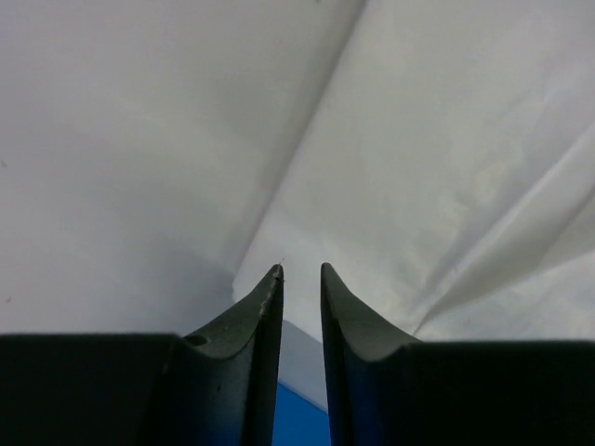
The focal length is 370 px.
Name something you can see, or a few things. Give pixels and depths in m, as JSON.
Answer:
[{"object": "cloth", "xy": [446, 140], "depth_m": 0.166}]

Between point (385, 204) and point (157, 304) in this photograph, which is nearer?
point (385, 204)

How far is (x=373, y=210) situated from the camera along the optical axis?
18.9 centimetres

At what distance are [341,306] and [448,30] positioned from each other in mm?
122

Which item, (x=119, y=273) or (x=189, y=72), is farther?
(x=119, y=273)

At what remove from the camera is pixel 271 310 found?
0.11m

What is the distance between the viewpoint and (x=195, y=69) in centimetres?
18.2

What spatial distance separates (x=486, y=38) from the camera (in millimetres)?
145

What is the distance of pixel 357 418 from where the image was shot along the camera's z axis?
0.218ft

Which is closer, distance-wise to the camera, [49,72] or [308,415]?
[49,72]

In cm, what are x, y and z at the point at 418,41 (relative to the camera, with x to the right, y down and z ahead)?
(4.9, -7.7, 15.2)

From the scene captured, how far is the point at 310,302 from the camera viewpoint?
0.736 feet

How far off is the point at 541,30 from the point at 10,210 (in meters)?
0.33

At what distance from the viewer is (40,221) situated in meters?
0.25

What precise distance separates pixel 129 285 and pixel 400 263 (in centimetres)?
18.8

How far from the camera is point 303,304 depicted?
0.23m

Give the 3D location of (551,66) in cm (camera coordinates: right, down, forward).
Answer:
(10.0, -6.3, 14.4)

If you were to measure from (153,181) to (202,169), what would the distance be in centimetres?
3.5
